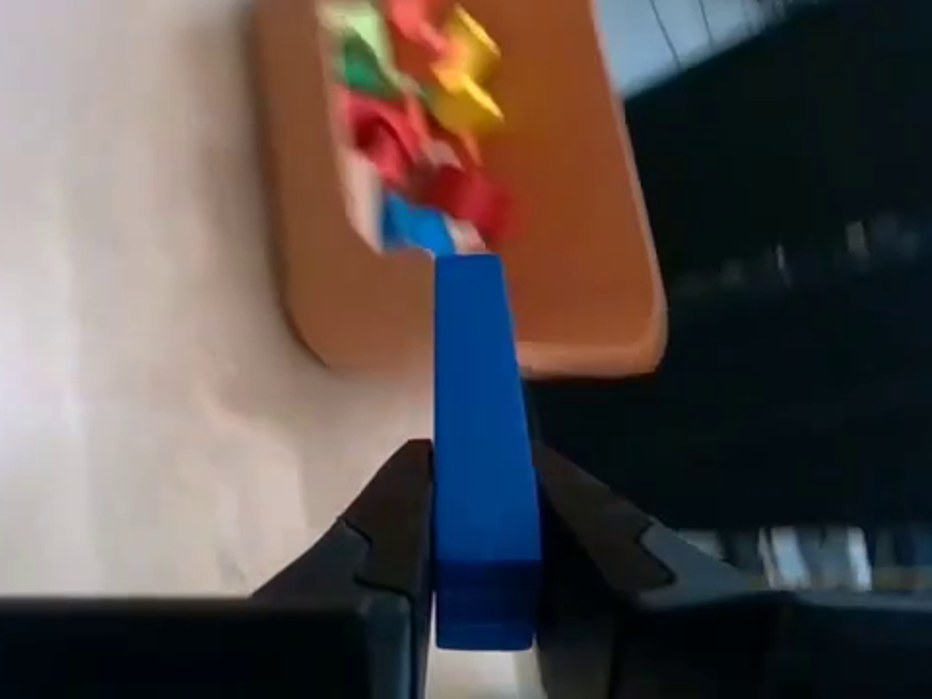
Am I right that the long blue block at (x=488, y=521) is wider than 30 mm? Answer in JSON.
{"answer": false}
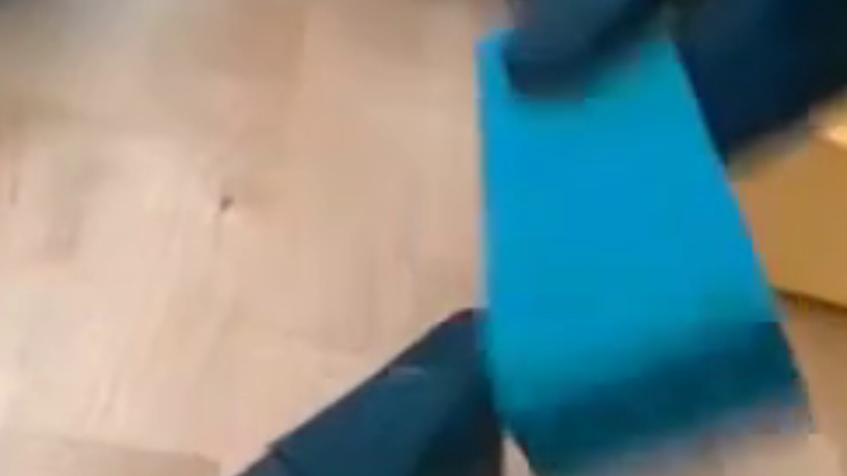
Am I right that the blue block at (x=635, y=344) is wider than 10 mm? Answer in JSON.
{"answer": true}
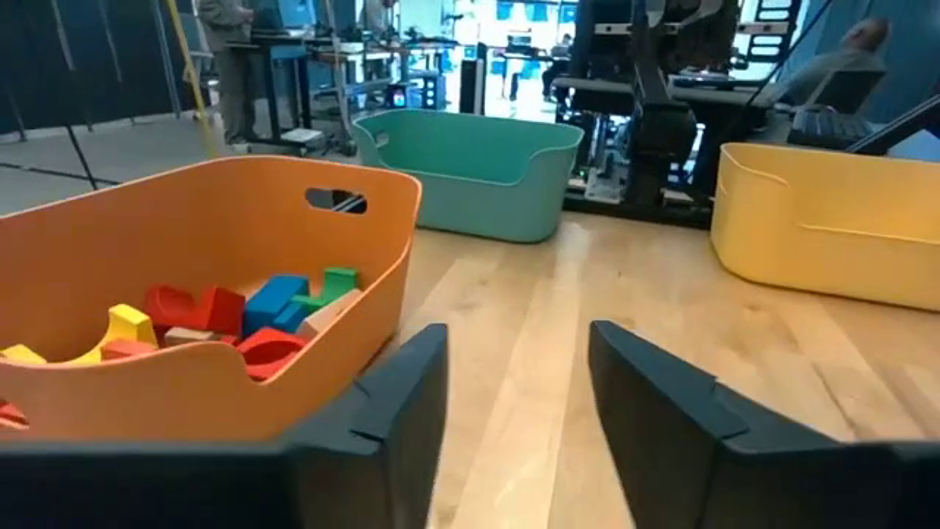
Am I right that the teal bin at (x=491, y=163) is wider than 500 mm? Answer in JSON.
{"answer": false}
